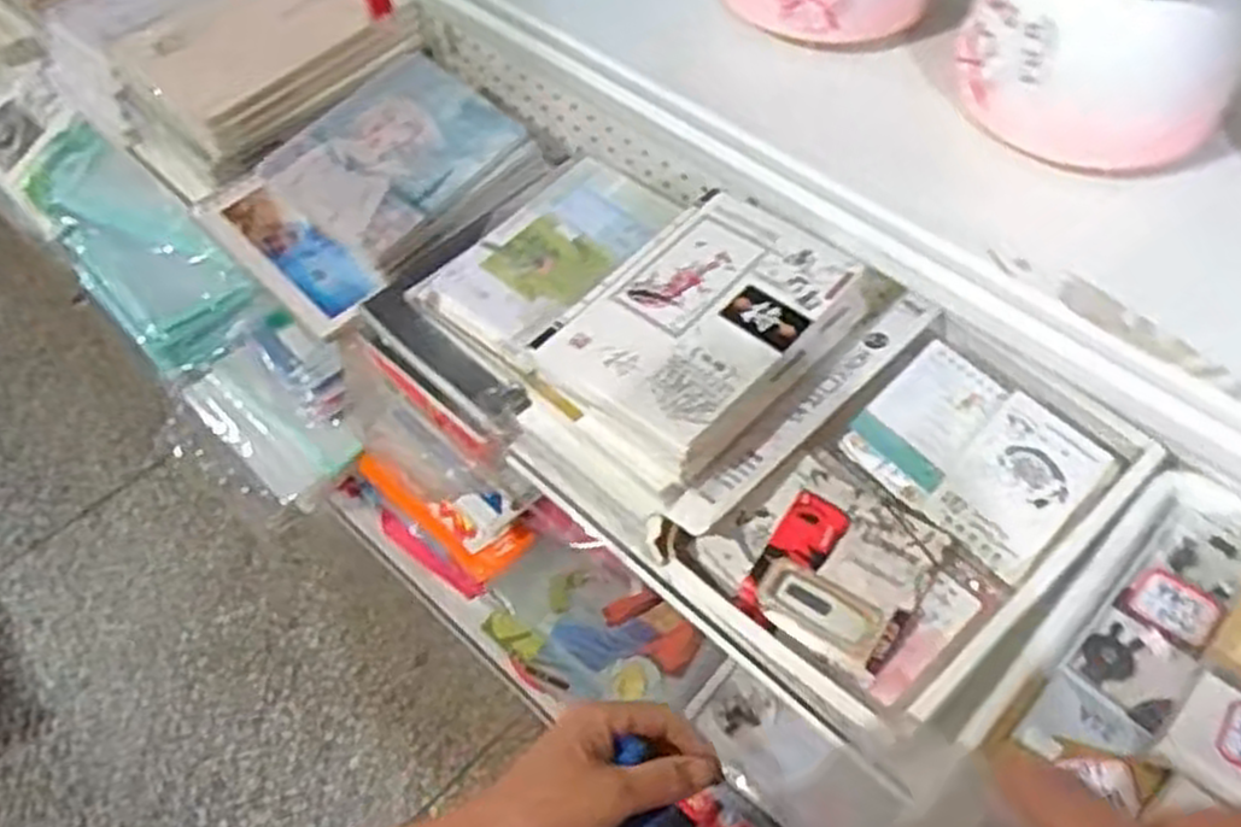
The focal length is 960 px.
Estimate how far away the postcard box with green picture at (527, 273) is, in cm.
83.9
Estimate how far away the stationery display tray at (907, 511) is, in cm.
63.3
